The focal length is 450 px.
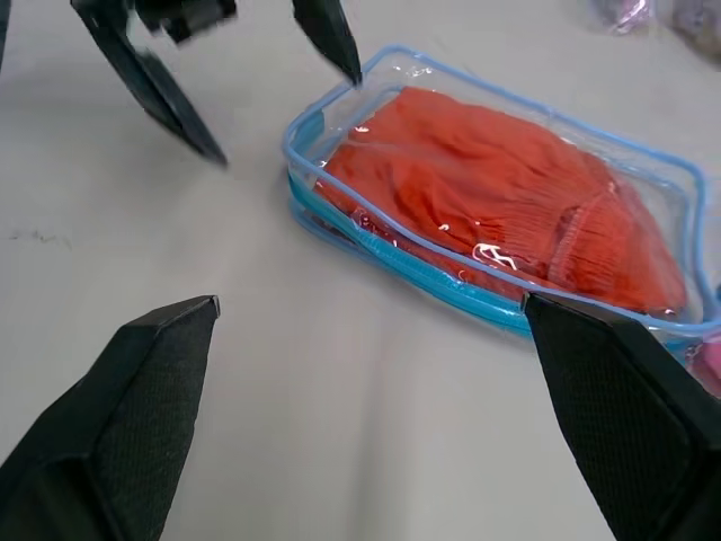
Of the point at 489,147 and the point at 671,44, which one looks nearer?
the point at 489,147

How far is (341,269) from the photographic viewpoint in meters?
0.250

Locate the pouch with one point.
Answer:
(338, 113)

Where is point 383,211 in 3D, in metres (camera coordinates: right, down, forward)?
(0.016, -0.030, 0.234)

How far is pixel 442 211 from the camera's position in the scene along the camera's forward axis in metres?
0.247

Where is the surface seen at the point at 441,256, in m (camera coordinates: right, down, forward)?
(0.045, -0.006, 0.230)

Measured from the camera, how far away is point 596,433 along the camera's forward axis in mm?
73

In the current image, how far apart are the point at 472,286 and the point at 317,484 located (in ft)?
0.373

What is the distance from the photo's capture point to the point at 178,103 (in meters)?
0.190

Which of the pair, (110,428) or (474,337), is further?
(474,337)

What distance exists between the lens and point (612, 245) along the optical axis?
24.1cm

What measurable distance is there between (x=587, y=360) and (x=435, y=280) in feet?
0.482

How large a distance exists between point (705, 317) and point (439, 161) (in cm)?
17.1

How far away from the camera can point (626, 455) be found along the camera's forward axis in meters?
0.066

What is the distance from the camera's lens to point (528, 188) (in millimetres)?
264

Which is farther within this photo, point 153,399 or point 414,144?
point 414,144

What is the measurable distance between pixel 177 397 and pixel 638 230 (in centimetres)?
27.1

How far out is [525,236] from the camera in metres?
0.244
